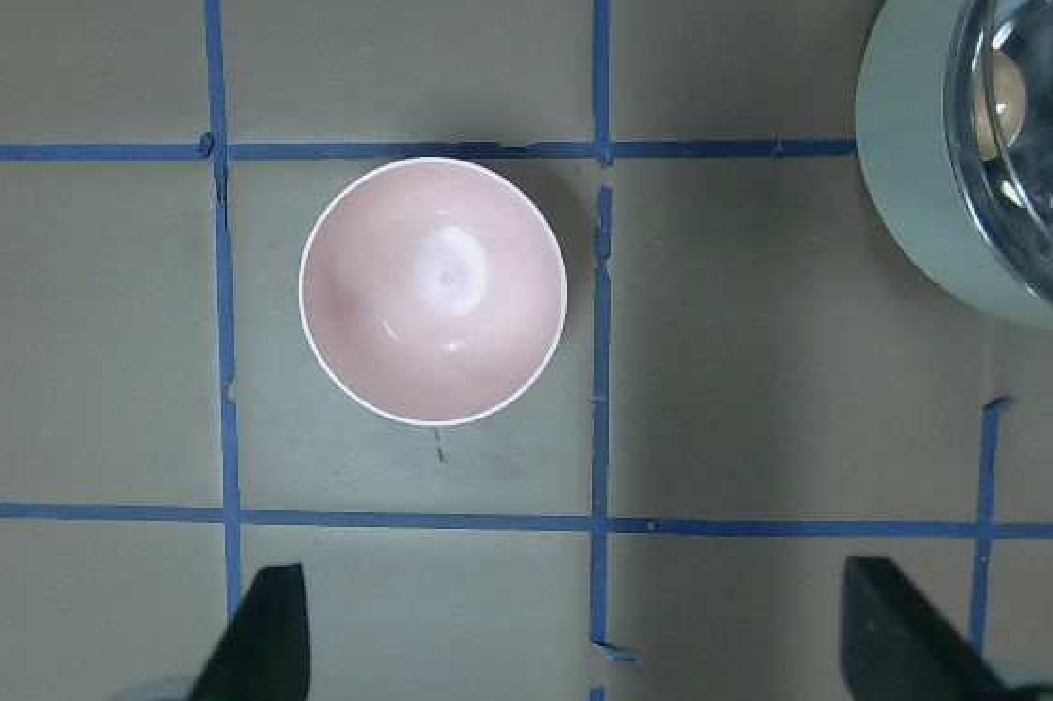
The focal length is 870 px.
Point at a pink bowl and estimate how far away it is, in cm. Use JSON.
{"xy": [433, 276], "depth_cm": 54.0}
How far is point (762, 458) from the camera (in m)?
0.55
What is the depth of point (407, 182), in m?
0.50
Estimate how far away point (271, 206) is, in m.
0.55
